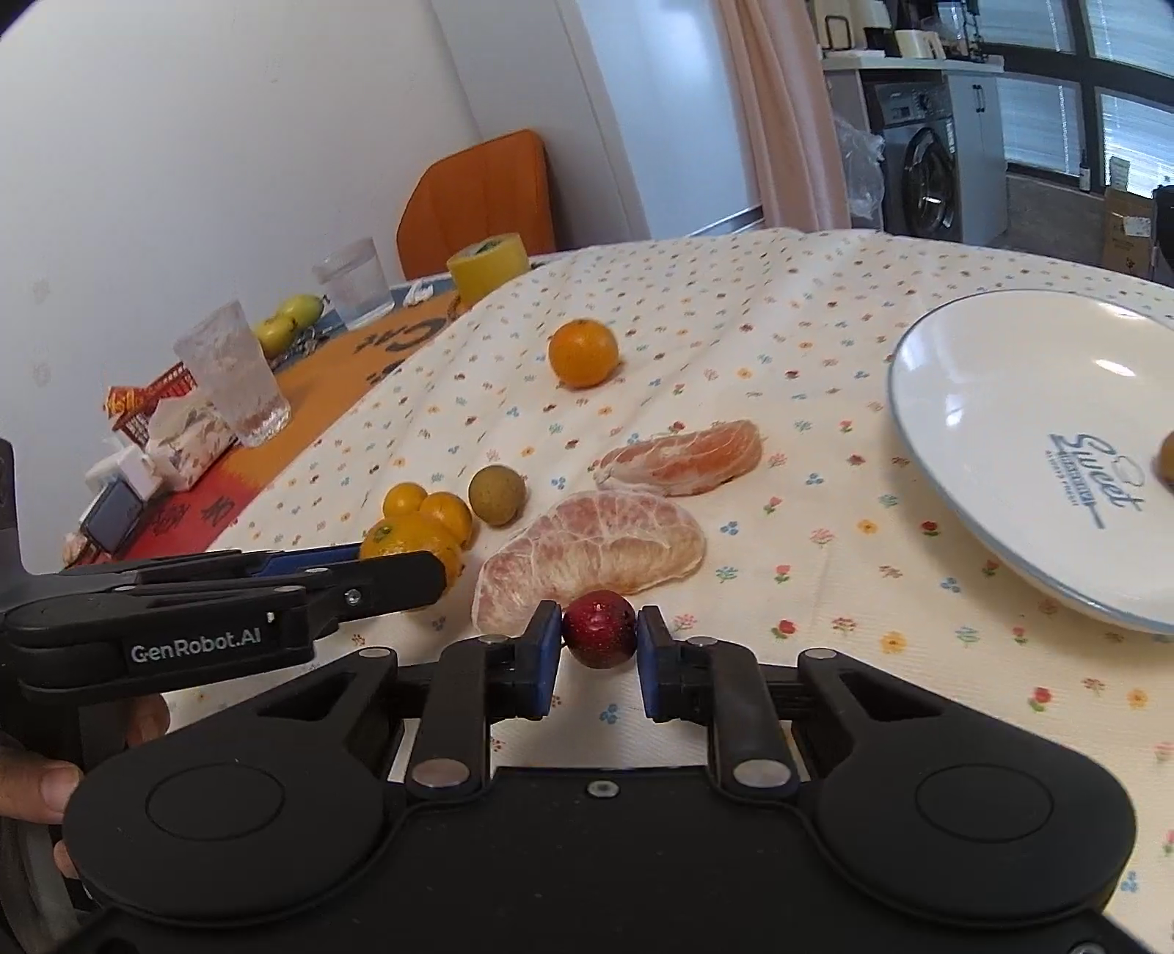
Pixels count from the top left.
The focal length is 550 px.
- Would an on-camera flash light the yellow tape roll more strongly than the tan round fruit @ (x=495, y=488)?
= no
- For someone being photographed and looking back at this camera, is the white plate @ (x=1033, y=405) on their right or left?
= left
- Of the tan round fruit @ (x=495, y=488) and the yellow tape roll, is the tan round fruit @ (x=495, y=488) the one that isn't nearer the camera?
= no
